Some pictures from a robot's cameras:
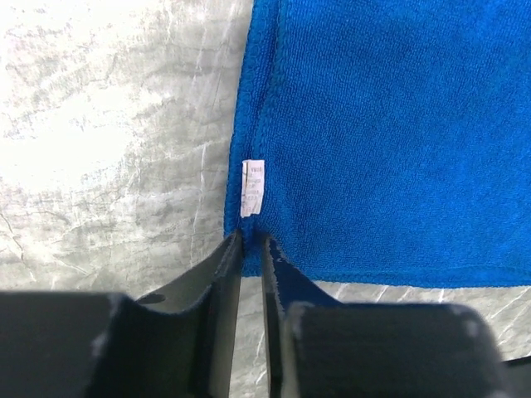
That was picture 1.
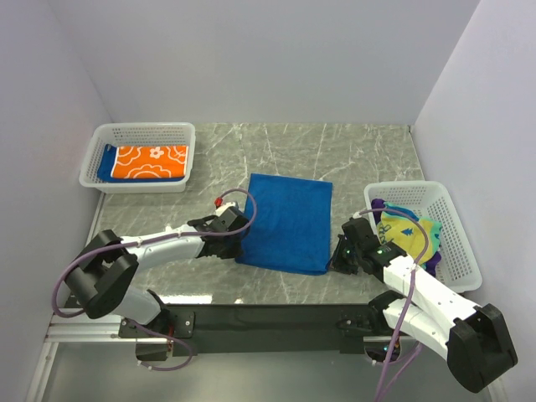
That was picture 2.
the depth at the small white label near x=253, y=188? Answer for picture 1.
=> 14.2 cm
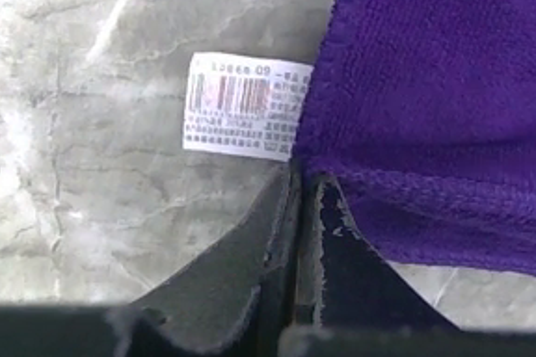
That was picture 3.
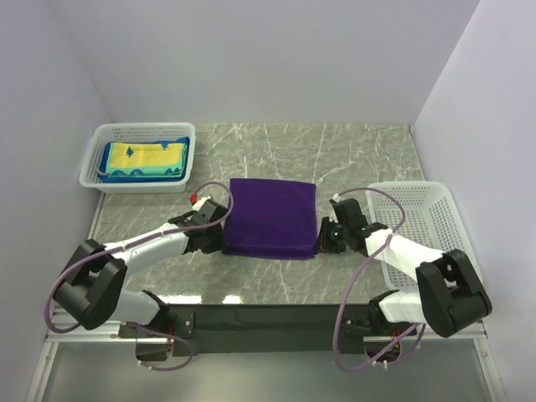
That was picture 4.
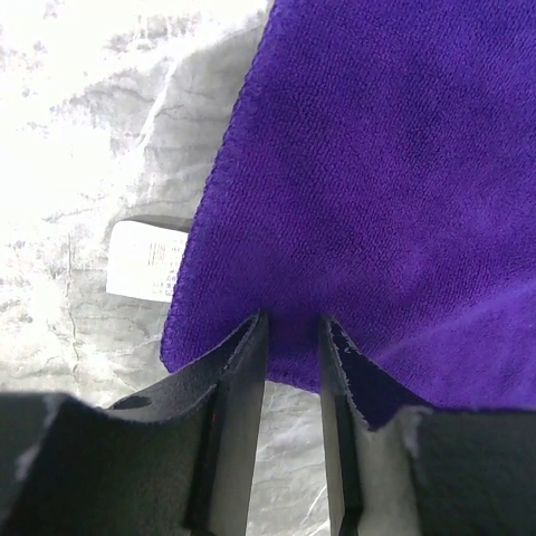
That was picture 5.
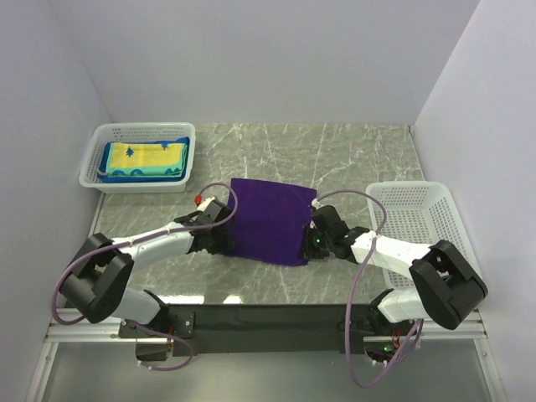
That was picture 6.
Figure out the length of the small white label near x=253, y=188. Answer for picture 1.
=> 2.4 cm
